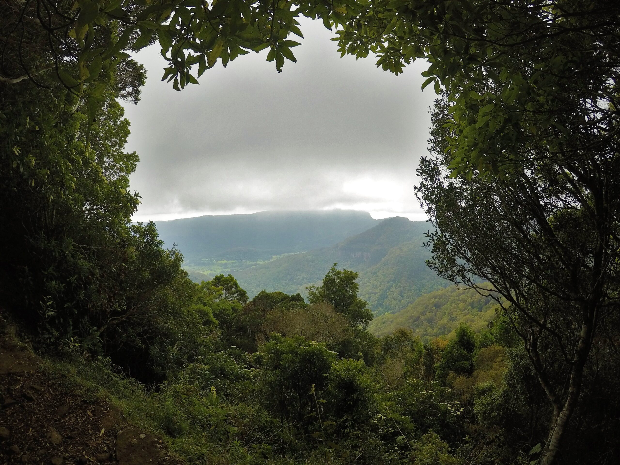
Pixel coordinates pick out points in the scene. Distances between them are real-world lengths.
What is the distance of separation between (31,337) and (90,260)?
5.95ft

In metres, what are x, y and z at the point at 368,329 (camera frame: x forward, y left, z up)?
(76.94, -14.35, -23.89)

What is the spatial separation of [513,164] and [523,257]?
3.07 meters

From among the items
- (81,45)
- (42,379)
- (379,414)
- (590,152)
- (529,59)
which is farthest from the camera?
(379,414)

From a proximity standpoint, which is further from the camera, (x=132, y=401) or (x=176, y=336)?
(x=176, y=336)

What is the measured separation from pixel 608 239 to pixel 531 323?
1687mm

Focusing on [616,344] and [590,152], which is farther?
[616,344]

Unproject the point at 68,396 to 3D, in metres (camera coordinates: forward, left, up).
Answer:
(3.81, 2.95, -2.00)

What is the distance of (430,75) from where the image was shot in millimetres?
1716

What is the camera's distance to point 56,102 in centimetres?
447

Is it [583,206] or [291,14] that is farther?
[583,206]

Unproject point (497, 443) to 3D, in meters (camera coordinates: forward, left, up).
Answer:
(6.14, -3.69, -4.16)

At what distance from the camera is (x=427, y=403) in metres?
8.53

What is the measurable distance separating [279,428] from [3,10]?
7.82m

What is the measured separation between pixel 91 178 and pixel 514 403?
10.2 m

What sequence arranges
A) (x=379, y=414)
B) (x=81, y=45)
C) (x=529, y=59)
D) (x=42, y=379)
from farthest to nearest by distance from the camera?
(x=379, y=414)
(x=42, y=379)
(x=529, y=59)
(x=81, y=45)

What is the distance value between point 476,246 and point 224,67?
15.9 feet

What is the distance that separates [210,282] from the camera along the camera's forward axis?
3375 centimetres

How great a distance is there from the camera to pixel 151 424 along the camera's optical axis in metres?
4.02

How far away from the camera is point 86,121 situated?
20.4 feet

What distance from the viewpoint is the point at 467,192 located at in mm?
5332

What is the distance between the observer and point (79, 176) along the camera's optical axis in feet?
21.5

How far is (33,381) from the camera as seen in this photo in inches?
146
